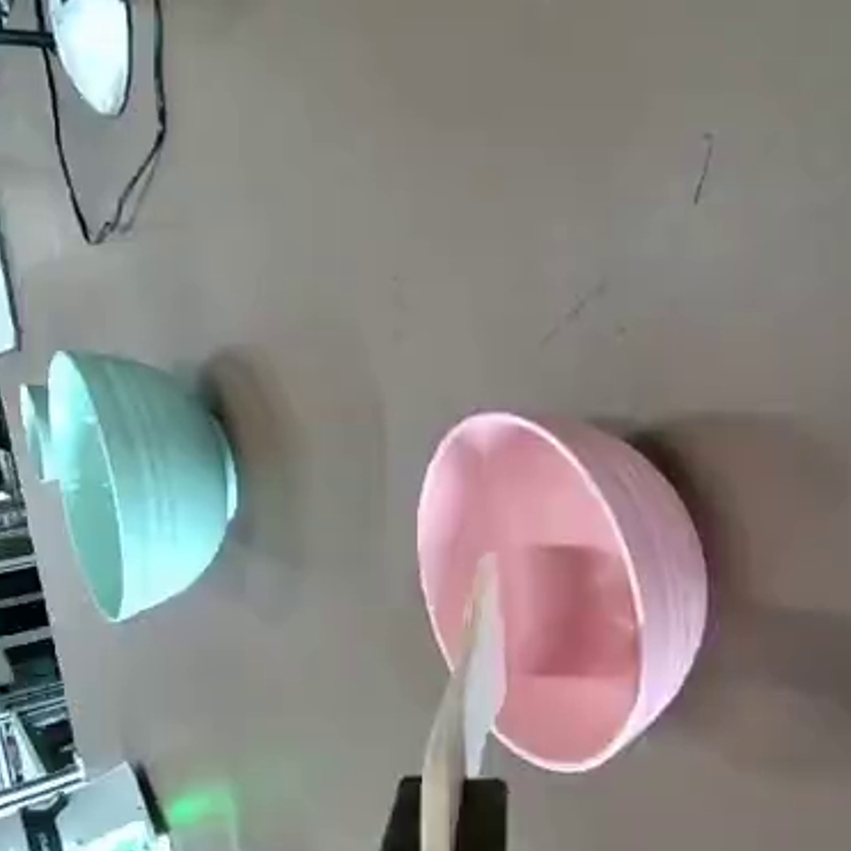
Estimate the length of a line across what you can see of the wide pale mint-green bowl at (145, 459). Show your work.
Physical size: about 16.8 cm
Edges: (112, 356), (178, 590)
Size in the image = sqrt((178 - 112)^2 + (590 - 356)^2) = 243 px
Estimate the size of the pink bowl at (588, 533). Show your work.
Physical size: about 11.4 cm
Edges: (561, 420), (561, 769)
Size in the image = 769 - 420 = 349 px
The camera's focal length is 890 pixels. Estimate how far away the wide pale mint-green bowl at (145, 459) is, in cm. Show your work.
Depth = focal length * physical size / size in the image = 890 * 16.8 / 243 = 61.5 cm
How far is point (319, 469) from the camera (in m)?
0.539
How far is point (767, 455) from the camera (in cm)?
27.1
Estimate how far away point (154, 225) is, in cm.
71.3
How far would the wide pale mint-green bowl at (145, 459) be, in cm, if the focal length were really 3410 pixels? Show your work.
Depth = focal length * physical size / size in the image = 3410 * 16.8 / 243 = 235.8 cm
